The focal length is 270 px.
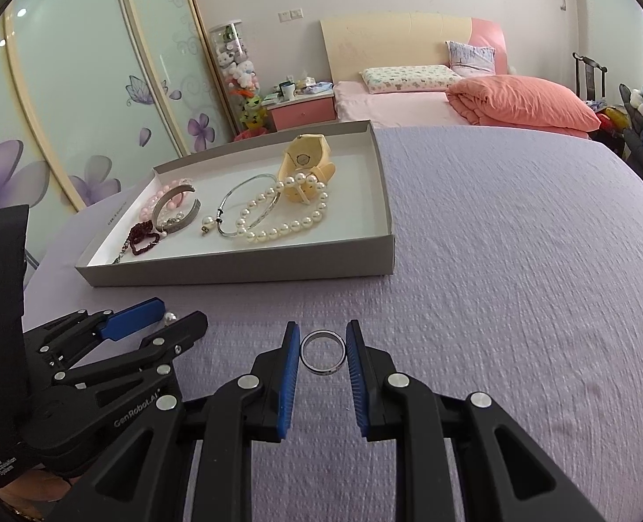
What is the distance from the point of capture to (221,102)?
1.817m

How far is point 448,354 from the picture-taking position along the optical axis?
13.1 centimetres

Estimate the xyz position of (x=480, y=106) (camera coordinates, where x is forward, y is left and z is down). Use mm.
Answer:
(878, -678, -664)

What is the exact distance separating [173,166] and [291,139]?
18.6 centimetres

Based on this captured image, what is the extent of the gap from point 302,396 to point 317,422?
0.017 m

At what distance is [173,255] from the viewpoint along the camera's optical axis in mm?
235

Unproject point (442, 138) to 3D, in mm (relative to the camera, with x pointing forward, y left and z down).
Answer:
(301, -156, -159)

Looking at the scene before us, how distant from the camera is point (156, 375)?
0.093 m

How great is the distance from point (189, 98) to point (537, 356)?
6.404ft

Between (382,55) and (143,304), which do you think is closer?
(143,304)

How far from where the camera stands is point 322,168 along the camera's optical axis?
23.4 cm

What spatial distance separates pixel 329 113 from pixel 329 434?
192.4 centimetres

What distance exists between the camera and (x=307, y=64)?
66.48 inches

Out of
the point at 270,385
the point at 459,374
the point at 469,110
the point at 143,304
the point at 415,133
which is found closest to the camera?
the point at 270,385

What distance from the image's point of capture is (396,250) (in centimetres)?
18.9

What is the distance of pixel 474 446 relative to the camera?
0.168 ft

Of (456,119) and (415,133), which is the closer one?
(415,133)

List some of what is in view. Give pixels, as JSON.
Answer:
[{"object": "silver ring", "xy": [324, 353]}]
